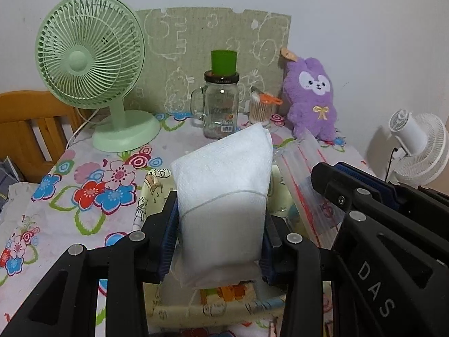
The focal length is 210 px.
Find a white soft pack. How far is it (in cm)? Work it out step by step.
Pixel: (223, 187)
Edge pixels: (178, 207), (266, 205)
Apparent span = √((266 − 178)² + (207 − 205)²) = 88 px
Real span ≈ 4.1 cm
Distance = focal length × real span / apparent span = 210 × 4.1 / 88 = 9.8 cm
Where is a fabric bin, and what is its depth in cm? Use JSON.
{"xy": [156, 310], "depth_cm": 10.3}
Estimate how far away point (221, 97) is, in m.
0.411
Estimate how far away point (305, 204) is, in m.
0.129
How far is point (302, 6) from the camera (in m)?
0.422
